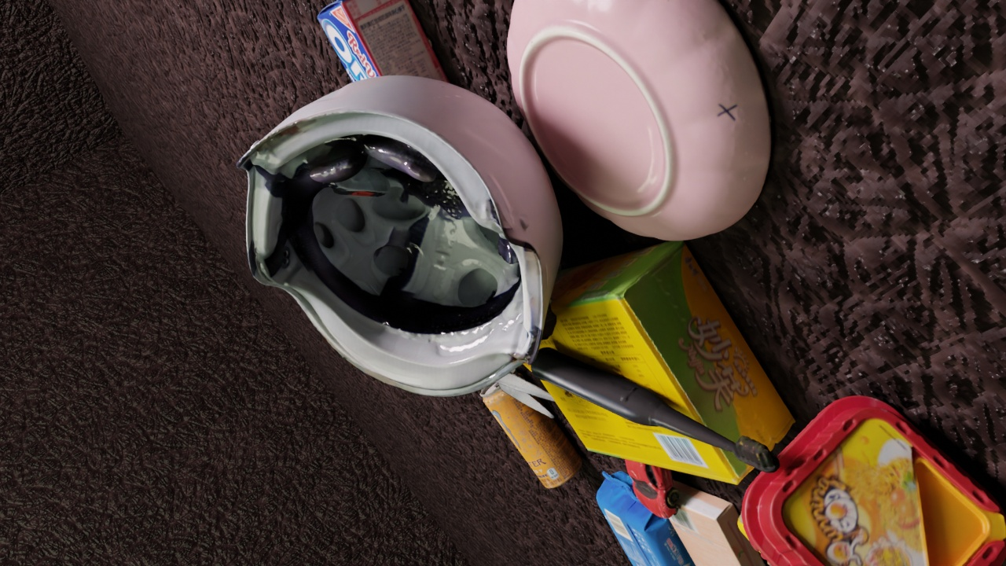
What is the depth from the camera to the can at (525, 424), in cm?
88.7
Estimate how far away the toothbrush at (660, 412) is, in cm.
47.9
